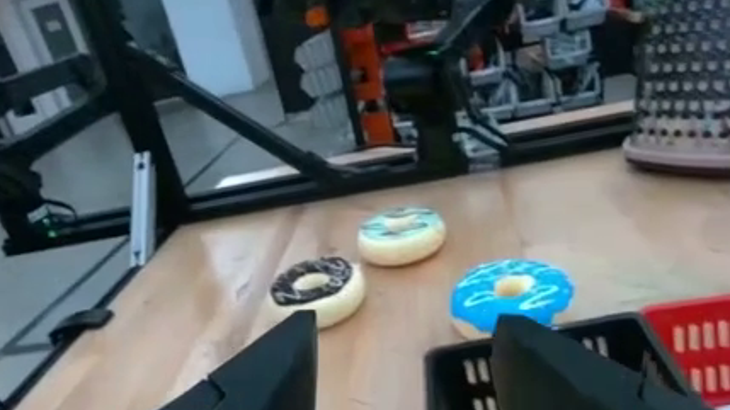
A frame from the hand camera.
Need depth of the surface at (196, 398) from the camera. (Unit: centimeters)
Around 6.7 centimeters
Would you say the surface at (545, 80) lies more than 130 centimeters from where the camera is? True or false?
True
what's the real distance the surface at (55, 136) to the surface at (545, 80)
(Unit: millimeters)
Around 1940 millimeters
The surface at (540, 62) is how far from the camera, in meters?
Around 2.227 meters
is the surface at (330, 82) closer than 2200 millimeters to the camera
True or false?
False
